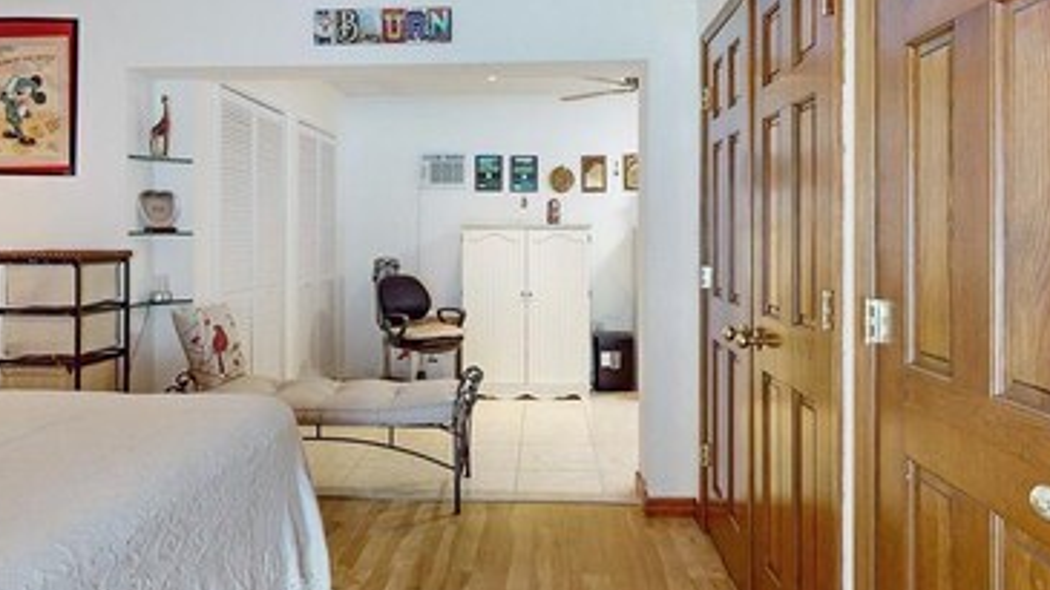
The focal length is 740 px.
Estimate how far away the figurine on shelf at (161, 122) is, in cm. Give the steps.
Edge pixels: (162, 94), (159, 159)
Real size ~ 32.4 cm
Size in the image = sqrt((162 - 159)**2 + (159 - 94)**2) = 65 px
Distance from the camera = focal length * real size / size in the image = 740 * 32.4 / 65 = 368.9 cm
